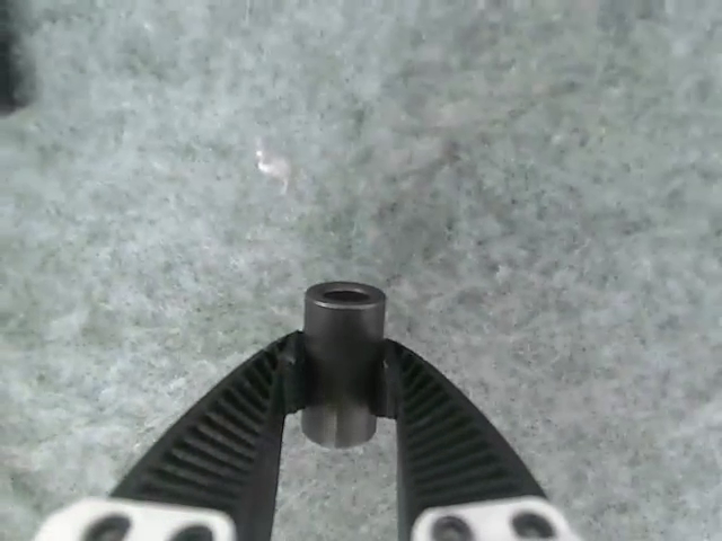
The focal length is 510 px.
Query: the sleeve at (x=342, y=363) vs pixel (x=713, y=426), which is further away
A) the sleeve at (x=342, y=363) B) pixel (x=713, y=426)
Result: B
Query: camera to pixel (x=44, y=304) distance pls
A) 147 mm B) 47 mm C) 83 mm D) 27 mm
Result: A
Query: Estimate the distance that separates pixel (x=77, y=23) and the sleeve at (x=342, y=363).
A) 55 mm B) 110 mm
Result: B
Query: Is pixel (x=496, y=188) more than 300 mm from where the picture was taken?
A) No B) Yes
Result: A
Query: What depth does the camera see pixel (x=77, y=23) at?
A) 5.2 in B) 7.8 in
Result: A
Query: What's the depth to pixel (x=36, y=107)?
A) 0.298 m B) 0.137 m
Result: B
